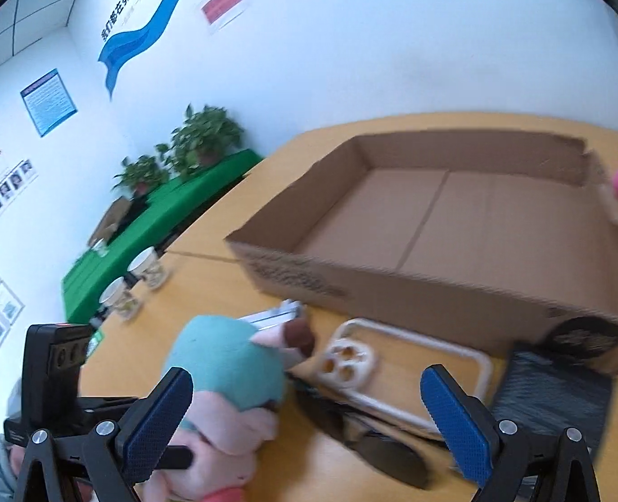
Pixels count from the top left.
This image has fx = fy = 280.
In terms of distance to the camera, which is greater: the open cardboard box at (x=440, y=208) or the black computer mouse at (x=372, y=443)?
=> the open cardboard box
If I drew a straight line from the open cardboard box at (x=440, y=208) to the black computer mouse at (x=372, y=443), how long would it be? Round it.
=> 30 cm
Distance of the spot at pixel (x=233, y=344) from the lens? Round it.
=> 17 cm
i need the depth for the spot at pixel (x=200, y=303)
Round it.
=> 39 cm
does the spot at pixel (x=358, y=117) exceed 230 cm in distance from the camera
Reply YES or NO.
=> NO
At what distance from the camera does the spot at pixel (x=287, y=134) appear? Round it.
=> 119 cm
The spot at pixel (x=124, y=207) vs the spot at pixel (x=372, y=355), which is nearer the lens?
=> the spot at pixel (x=372, y=355)
